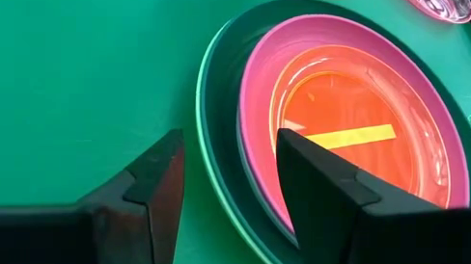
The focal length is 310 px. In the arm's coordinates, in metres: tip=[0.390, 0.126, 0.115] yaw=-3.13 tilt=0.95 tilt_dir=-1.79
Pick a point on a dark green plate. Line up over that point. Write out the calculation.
Dark green plate: pixel (241, 33)
Where the gripper would land: (163, 215)
Error right in the image ≈ 0.044 m
Error up in the image ≈ 0.131 m
Image right, in the arm's axes = (cos(yaw), sin(yaw)) = (cos(-3.13), sin(-3.13)) = (-1.000, -0.012)
Image up, in the arm's axes = (-sin(yaw), cos(yaw)) = (0.012, -1.000)
Move = error right * image right + error up * image up = 0.044 * (-1.000, -0.012) + 0.131 * (0.012, -1.000) = (-0.042, -0.132) m
New position = tip + move = (0.390, 0.126) + (-0.042, -0.132) = (0.348, -0.006) m
Distance to move = sqrt((-0.042)^2 + (-0.132)^2) = 0.139 m
Lined up already (within 0.02 m)? 0.139 >= 0.02, so no
